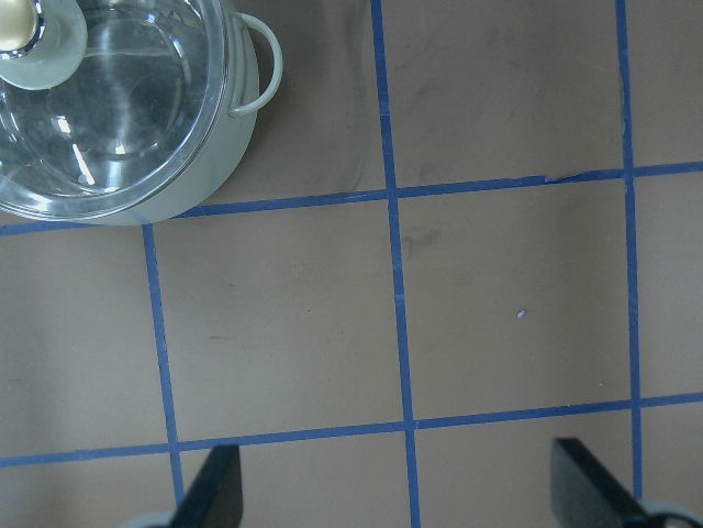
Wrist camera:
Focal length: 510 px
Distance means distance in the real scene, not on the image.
Between the point at 537,167 and the point at 56,447, the distance is 0.567 m.
The point at 320,151 appears at a camera distance of 0.495 m.
Straight-line distance, the point at 447,299 to the point at 187,453: 0.312 m.
